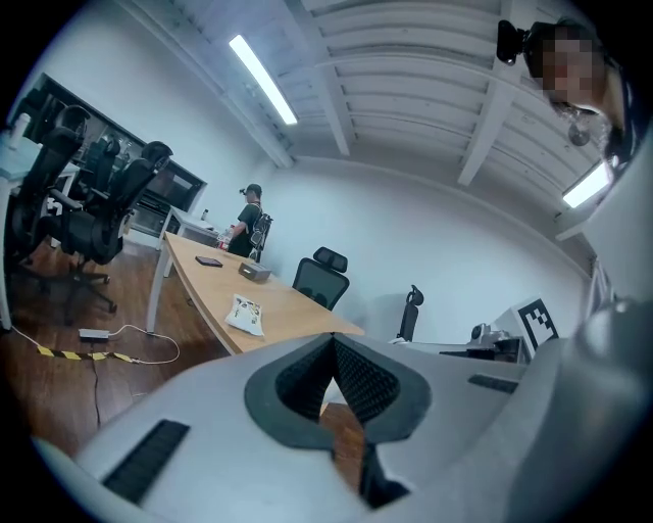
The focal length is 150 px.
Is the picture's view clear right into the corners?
No, the corners are dark.
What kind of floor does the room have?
The floor is brown and looks like wood.
What is the true 3D distance from the pack at (245, 314) to the spot at (382, 148)?
approx. 8.6 feet
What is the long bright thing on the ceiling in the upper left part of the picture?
It is a ceiling light.
